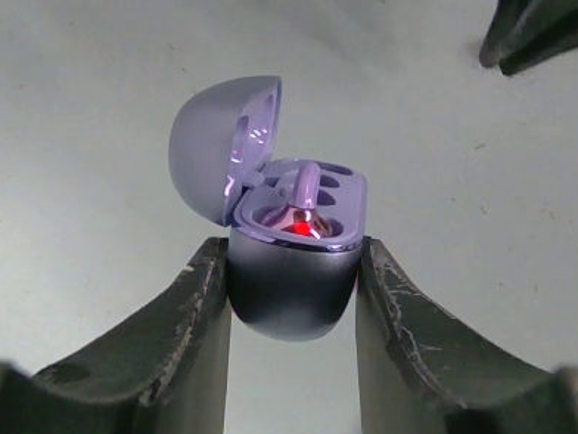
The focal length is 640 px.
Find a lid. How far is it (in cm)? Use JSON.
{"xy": [221, 139], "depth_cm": 12.8}
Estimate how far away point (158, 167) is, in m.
0.354
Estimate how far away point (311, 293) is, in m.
0.107
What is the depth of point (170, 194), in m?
0.350
